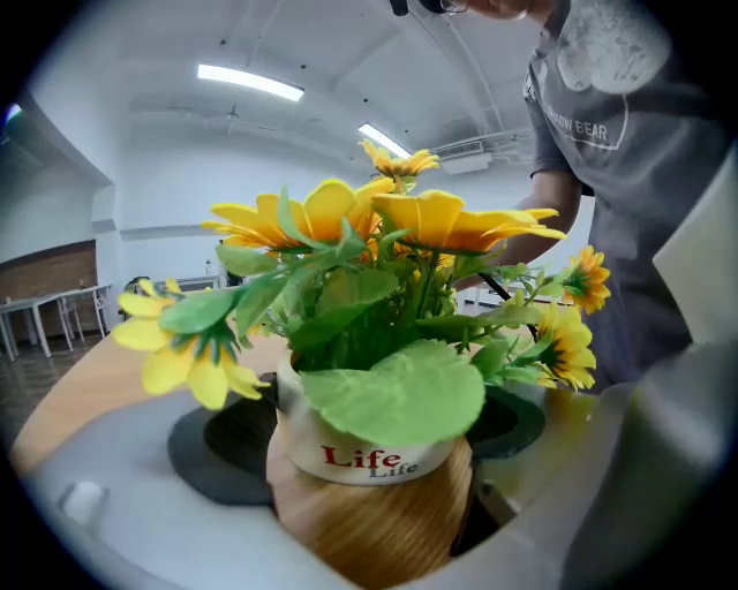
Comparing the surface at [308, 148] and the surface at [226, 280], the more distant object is the surface at [308, 148].
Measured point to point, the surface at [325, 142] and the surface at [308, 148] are 0.38 m apart.
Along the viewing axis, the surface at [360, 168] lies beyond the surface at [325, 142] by 1.03 m.
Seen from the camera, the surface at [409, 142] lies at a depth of 2.90 m.
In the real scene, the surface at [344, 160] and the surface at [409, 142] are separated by 1.49 m, point to point.
